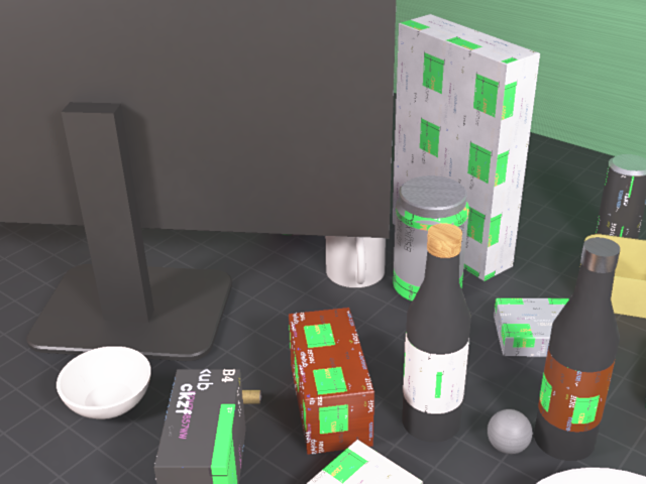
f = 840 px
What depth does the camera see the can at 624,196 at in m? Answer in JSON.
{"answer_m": 1.049}
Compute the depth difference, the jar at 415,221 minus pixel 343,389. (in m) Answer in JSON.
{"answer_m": 0.166}
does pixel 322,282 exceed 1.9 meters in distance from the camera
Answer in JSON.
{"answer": false}
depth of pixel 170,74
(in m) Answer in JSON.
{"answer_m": 0.850}
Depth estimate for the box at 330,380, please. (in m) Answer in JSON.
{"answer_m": 0.817}
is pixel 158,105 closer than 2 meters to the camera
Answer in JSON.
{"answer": true}
